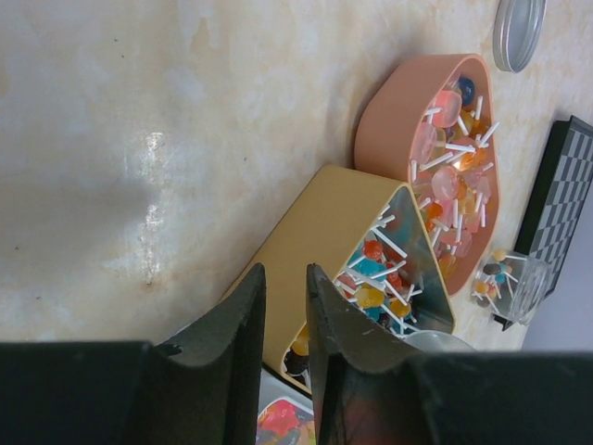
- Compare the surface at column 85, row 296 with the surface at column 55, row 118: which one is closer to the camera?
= surface at column 55, row 118
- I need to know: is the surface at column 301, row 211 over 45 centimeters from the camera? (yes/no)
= No.
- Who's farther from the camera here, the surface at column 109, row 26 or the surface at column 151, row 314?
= surface at column 151, row 314
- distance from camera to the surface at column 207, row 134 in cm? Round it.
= 17
